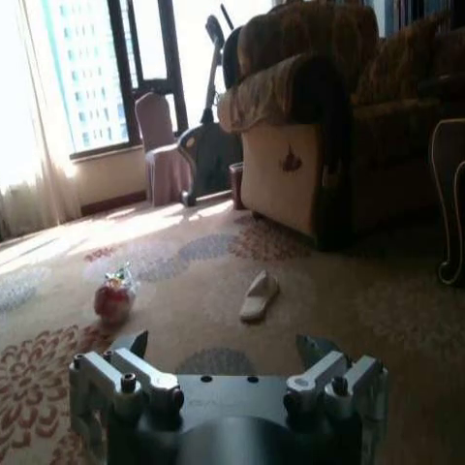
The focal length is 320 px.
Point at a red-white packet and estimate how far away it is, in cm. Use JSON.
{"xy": [113, 300], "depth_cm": 121.6}
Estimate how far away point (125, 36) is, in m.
3.576
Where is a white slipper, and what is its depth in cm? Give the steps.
Position in the image: (260, 295)
Endpoints: (247, 292), (269, 305)
Span in pixels = sqrt((269 - 247)^2 + (305 - 292)^2) = 26 px
Real span: about 9.8 cm
Distance = focal length * real span / span in pixels = 320 * 9.8 / 26 = 120.6 cm
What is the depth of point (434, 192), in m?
1.568
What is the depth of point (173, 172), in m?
3.251
